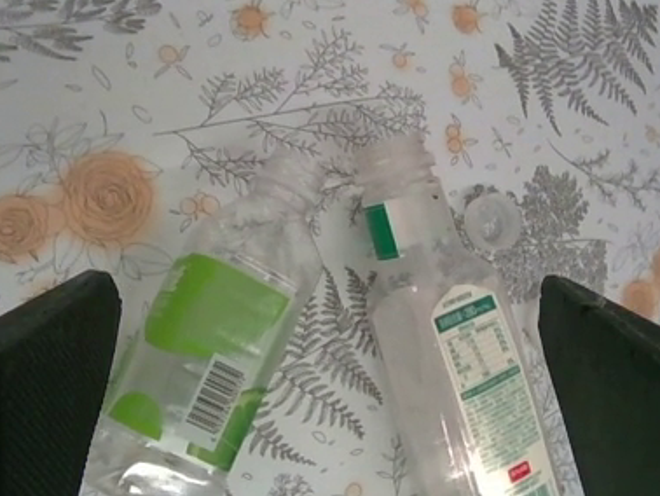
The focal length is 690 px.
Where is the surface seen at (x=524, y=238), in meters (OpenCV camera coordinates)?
(0.117, -0.006, 0.412)

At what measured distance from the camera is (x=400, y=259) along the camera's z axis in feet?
1.080

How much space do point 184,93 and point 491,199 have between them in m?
0.186

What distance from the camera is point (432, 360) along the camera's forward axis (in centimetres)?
31.2

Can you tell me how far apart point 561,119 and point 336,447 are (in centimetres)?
24.7

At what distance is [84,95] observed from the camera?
31.3 cm

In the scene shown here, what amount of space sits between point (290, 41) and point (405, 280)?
14.2cm

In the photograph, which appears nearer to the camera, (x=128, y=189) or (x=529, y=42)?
(x=128, y=189)

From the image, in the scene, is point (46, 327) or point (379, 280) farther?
point (379, 280)

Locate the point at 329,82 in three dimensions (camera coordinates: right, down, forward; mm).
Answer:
(-1, -90, 367)

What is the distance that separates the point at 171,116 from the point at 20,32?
0.078 metres

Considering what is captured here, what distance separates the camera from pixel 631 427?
4.22 inches

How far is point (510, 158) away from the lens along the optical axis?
41.4 centimetres

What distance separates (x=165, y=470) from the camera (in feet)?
0.850

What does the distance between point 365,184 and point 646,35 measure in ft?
0.926

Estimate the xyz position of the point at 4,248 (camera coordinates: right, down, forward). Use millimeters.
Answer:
(-141, 0, 294)

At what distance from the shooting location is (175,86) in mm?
332

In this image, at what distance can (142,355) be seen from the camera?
27.0cm

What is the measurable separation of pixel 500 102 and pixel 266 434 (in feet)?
0.779

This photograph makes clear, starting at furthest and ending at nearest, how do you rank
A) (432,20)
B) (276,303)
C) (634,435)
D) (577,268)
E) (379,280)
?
(577,268)
(432,20)
(379,280)
(276,303)
(634,435)

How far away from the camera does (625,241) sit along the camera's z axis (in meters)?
0.446

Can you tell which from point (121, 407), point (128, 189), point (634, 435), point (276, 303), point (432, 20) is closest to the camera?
point (634, 435)

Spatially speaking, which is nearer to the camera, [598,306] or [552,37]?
[598,306]
